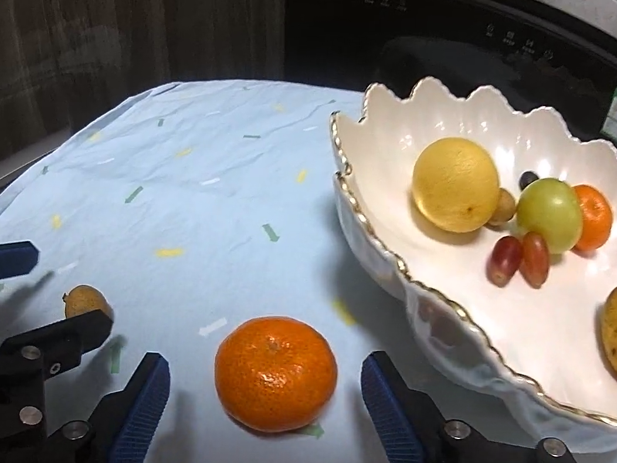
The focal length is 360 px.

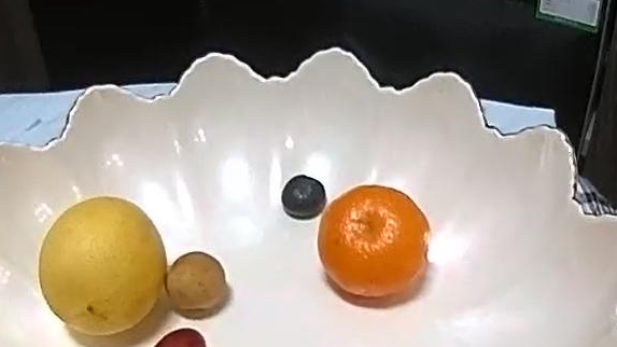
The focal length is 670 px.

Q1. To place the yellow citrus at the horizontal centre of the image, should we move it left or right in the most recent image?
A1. right

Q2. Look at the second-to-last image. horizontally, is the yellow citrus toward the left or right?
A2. right

